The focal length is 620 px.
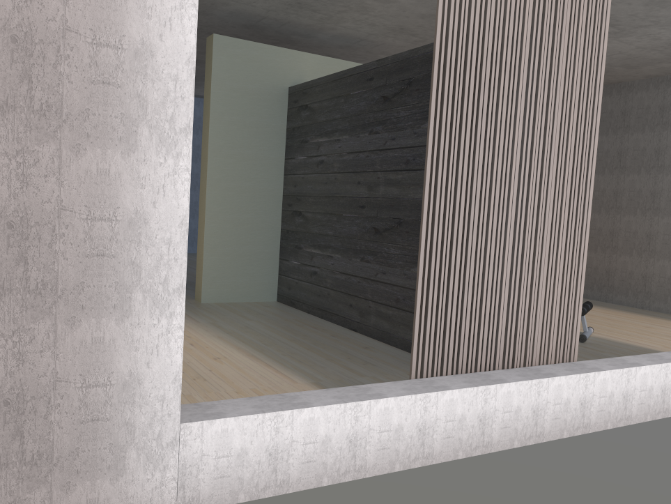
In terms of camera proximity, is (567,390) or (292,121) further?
(292,121)

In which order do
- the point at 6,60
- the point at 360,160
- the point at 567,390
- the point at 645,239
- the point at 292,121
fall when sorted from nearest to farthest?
the point at 6,60, the point at 567,390, the point at 360,160, the point at 292,121, the point at 645,239

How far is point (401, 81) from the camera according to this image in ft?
14.8

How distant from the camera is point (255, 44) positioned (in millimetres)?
5927

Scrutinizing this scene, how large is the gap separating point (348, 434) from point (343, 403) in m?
0.13

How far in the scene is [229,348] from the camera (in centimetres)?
416

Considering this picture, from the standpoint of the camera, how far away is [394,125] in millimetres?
4570

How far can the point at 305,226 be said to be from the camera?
5.78 metres

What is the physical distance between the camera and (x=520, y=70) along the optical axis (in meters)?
2.89

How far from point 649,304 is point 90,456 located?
7078 mm

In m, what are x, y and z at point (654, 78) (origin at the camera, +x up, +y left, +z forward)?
(2.06, -3.80, 7.35)

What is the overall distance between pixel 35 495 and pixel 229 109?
4556mm

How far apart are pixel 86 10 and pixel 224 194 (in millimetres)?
4179

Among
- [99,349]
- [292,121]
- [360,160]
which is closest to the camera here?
[99,349]

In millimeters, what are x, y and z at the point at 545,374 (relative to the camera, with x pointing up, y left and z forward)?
(-585, -1001, 2940)

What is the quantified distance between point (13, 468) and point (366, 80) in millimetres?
3891

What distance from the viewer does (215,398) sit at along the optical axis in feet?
10.2

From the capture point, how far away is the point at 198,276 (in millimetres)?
5973

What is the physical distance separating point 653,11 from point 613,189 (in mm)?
3070

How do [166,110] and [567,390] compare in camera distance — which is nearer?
[166,110]

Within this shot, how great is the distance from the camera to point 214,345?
4228 mm

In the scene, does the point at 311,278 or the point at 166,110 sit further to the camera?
the point at 311,278

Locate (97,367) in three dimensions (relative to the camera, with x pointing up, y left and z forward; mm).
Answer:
(-347, 715, 1855)
